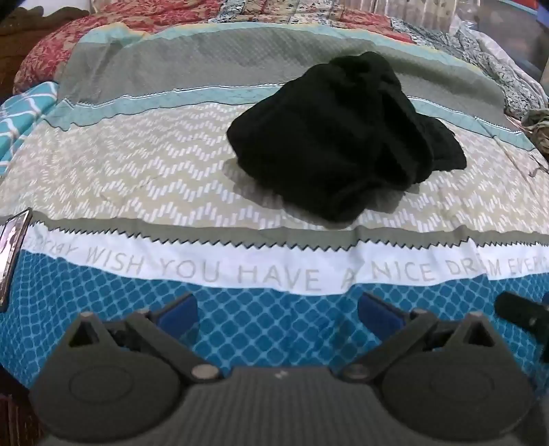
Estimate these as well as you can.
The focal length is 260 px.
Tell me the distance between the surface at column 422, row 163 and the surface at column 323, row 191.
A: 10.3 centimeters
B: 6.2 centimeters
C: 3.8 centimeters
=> A
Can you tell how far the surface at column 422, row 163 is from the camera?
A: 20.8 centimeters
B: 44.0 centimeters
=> A
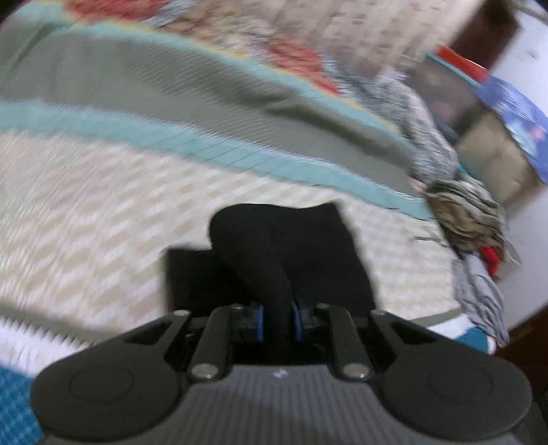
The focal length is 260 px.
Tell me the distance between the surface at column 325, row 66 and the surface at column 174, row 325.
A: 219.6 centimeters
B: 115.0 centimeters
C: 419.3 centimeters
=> B
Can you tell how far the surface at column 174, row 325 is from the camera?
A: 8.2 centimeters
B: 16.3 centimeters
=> A
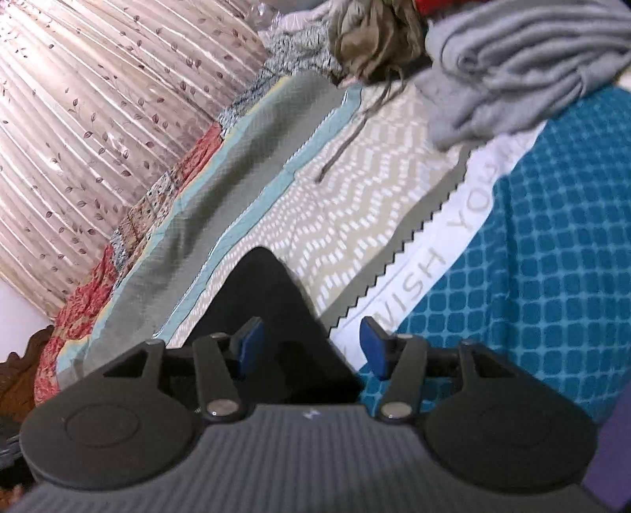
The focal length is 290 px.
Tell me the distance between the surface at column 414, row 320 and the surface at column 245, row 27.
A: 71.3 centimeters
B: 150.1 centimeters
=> B
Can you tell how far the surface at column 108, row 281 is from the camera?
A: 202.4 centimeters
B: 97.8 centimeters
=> B
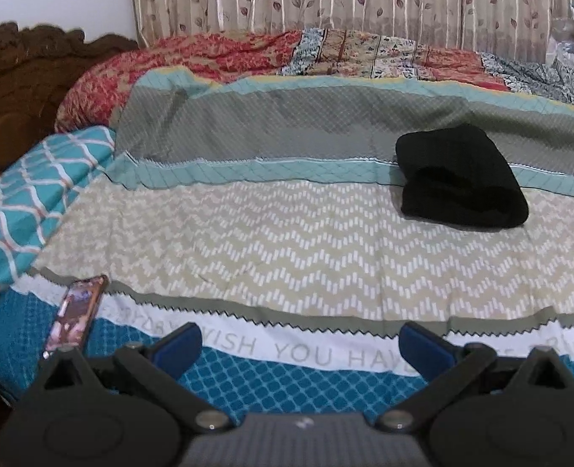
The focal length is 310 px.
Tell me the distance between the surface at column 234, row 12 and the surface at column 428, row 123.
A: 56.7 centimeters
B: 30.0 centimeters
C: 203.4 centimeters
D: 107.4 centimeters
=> D
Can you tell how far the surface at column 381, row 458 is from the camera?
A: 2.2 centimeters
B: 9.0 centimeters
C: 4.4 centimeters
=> C
